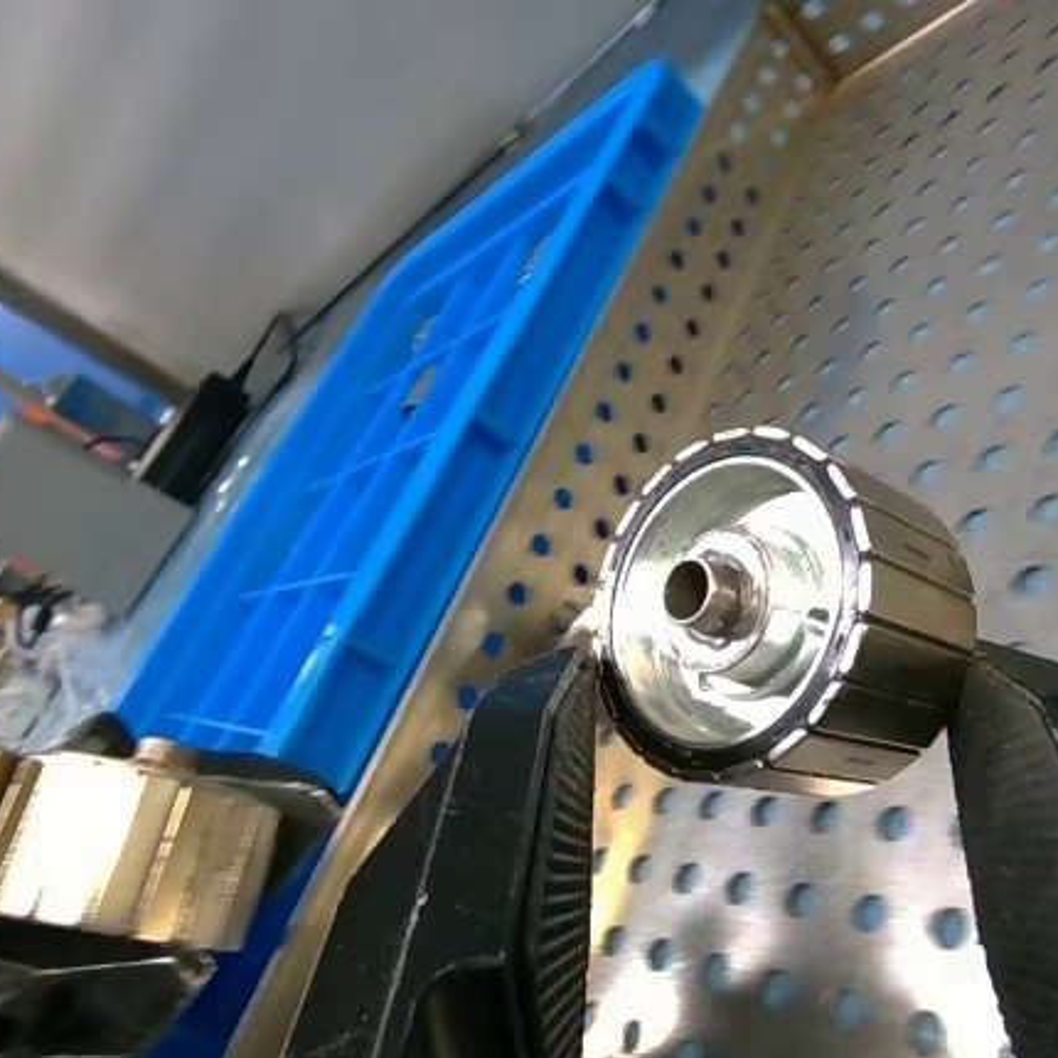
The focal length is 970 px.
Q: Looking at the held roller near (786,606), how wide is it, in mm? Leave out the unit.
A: 43
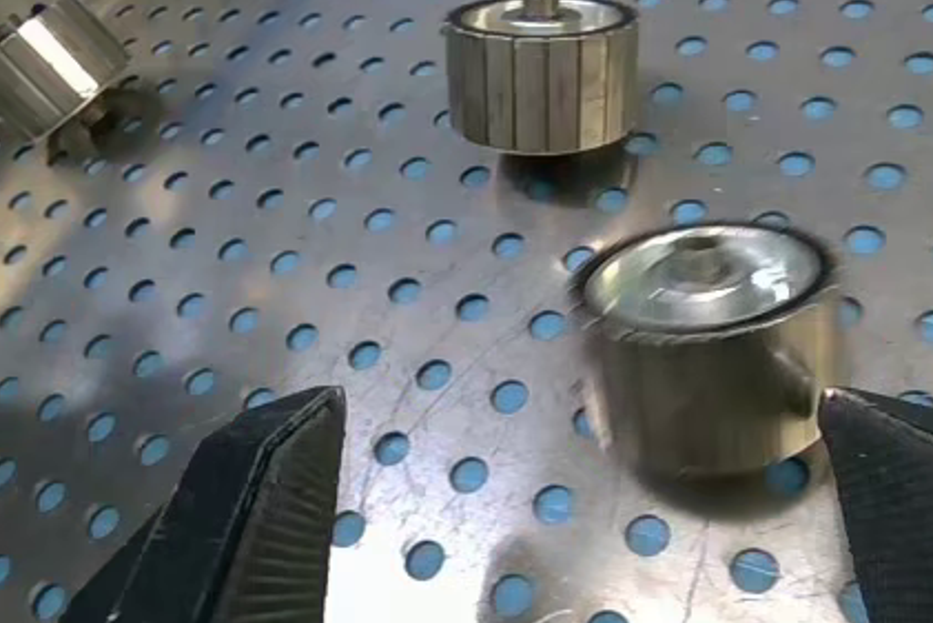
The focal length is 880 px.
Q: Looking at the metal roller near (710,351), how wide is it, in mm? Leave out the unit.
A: 35
